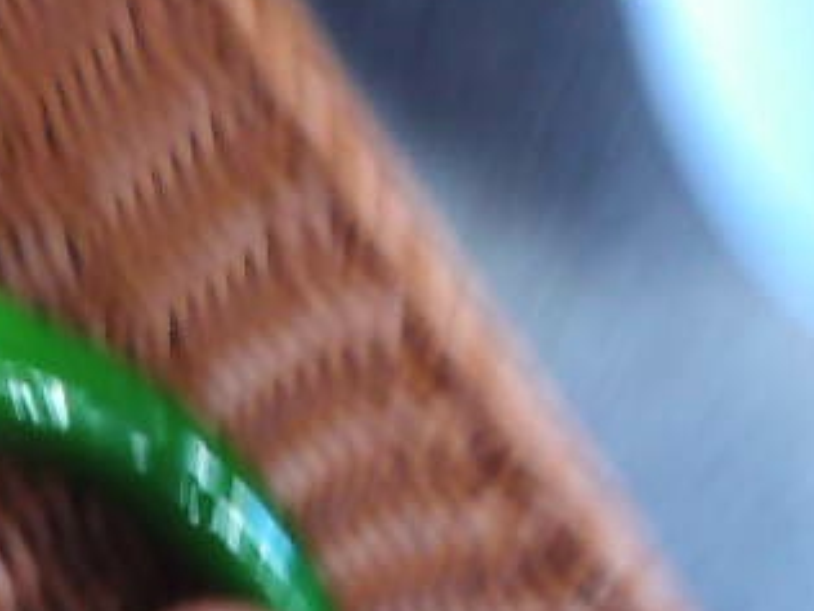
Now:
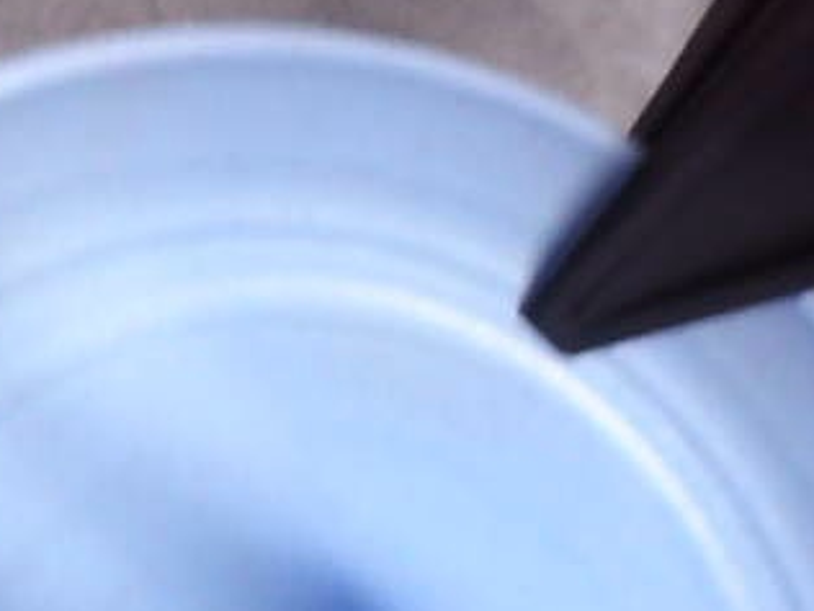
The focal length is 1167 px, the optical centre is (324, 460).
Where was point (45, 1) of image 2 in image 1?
out of view
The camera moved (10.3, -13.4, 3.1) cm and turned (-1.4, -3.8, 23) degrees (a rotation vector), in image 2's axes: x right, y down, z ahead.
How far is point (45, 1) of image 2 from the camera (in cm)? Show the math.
In image 1: out of view, so can't triangulate
Estimated depth ~ 29.2 cm
